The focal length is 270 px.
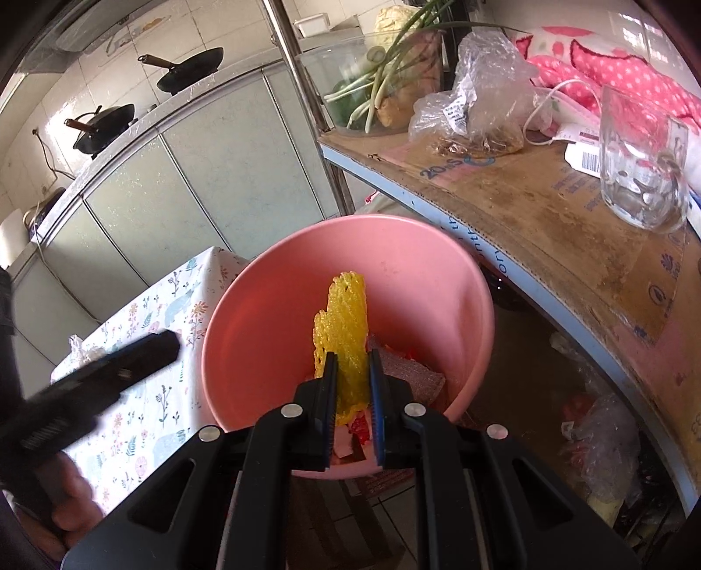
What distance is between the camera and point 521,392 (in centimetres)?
34.8

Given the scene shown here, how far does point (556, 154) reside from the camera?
0.191 metres

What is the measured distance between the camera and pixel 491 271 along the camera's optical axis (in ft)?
0.683

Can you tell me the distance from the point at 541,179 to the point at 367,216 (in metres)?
0.166

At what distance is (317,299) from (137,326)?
9.82 inches

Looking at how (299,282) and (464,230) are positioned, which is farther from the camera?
(299,282)

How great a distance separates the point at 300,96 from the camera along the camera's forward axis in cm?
39.1

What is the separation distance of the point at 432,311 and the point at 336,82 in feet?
1.140

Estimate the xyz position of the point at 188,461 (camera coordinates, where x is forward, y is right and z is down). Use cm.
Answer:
(5.1, -4.4, 4.6)

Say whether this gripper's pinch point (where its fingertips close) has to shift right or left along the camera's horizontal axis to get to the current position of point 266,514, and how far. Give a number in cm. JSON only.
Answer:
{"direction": "left", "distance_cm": 1.9}

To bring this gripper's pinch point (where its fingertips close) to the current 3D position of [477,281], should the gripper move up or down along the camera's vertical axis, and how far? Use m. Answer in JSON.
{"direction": "up", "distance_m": 0.042}

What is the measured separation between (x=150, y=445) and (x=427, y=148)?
405 mm

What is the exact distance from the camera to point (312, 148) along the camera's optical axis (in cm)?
87.9

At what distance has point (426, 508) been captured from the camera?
0.044 m

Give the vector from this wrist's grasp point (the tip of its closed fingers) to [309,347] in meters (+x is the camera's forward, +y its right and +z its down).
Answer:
(0.202, -0.054, 0.037)

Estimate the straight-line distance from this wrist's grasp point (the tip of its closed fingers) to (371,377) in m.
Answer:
0.030

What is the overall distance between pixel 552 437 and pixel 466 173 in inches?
15.98

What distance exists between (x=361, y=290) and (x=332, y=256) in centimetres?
14.6

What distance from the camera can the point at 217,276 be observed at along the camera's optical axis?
28.3 centimetres

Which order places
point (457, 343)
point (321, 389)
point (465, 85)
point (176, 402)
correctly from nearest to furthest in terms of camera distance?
point (321, 389), point (465, 85), point (176, 402), point (457, 343)

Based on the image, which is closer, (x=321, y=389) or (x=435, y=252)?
(x=321, y=389)

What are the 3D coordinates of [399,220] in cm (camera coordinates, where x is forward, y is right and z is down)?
(23.4, 4.3, -6.2)

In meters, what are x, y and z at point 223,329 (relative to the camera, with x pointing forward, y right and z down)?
(0.219, -0.114, 0.035)

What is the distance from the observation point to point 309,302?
0.303 m

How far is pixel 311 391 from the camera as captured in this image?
0.091 m

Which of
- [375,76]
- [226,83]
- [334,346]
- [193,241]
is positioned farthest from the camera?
[193,241]
